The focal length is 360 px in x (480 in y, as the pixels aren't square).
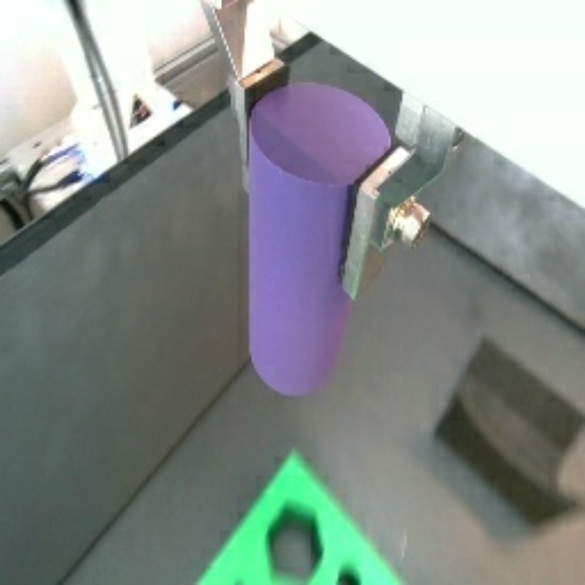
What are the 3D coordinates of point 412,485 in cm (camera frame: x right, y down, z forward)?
(13.9, 15.7, 39.0)

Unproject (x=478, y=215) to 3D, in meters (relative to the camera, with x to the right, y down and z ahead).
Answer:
(0.286, -0.088, 0.527)

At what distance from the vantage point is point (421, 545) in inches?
14.29

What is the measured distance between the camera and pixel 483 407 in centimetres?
42.2

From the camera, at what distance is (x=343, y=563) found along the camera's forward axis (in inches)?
12.26

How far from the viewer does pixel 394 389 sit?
1.447ft

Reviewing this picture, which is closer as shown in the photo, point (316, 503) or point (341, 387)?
point (316, 503)

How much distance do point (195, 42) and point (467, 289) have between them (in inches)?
30.89

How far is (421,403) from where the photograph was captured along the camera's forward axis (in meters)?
0.433

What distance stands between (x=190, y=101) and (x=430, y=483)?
0.947 metres

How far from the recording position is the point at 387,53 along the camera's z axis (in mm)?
78

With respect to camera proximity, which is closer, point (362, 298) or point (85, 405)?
point (85, 405)

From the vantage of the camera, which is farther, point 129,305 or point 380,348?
point 380,348

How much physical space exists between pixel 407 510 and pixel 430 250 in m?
0.295

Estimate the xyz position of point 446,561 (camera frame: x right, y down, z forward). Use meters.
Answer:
(0.162, 0.201, 0.356)

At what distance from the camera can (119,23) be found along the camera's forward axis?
0.445 metres

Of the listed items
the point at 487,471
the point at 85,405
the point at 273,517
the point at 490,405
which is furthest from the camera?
the point at 490,405

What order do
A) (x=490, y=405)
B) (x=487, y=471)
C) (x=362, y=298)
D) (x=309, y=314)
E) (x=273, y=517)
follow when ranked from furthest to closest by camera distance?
(x=362, y=298) > (x=490, y=405) > (x=487, y=471) > (x=273, y=517) > (x=309, y=314)

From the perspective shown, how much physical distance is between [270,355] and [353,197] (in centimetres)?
8.0

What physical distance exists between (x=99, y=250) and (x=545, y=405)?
501mm

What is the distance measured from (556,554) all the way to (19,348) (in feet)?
1.774

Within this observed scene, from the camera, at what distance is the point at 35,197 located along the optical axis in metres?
0.558

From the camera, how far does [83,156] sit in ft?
1.845
